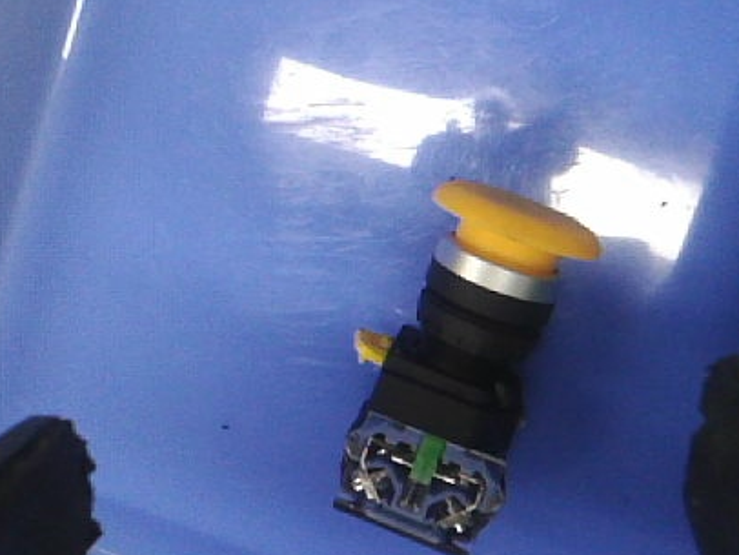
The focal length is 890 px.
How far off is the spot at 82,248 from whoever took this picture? ~237 mm.
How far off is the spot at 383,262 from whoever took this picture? ~226 mm.
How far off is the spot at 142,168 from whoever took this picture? ~233 mm.
